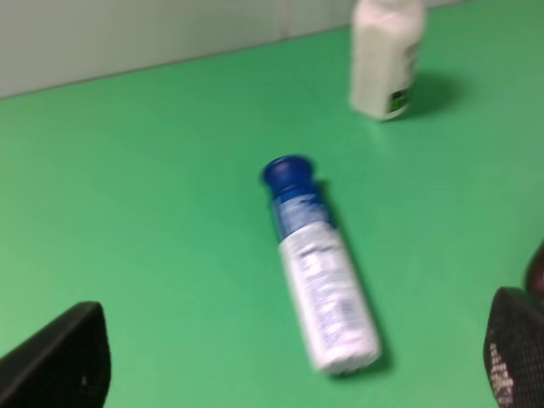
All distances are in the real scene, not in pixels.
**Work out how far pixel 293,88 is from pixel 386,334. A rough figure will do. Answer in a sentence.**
The segment joining pixel 293,88 and pixel 386,334 has a length of 29 cm.

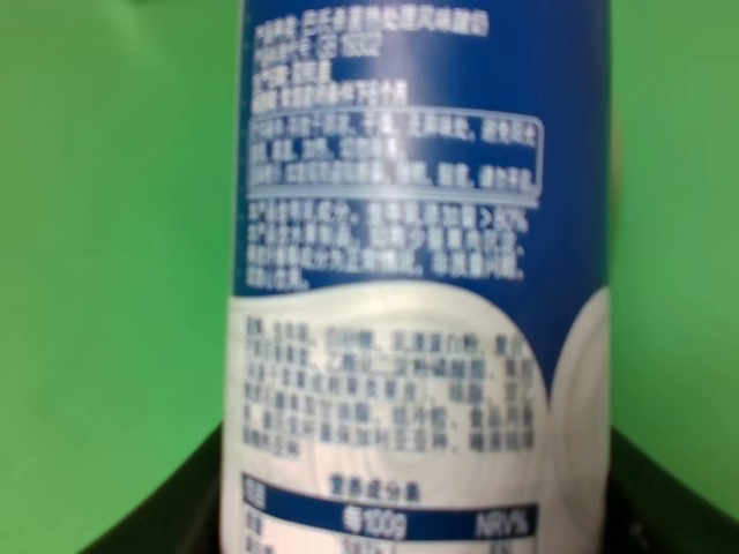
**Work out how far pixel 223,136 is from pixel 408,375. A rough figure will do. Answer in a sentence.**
The segment joining pixel 223,136 and pixel 408,375 has a length of 17 cm.

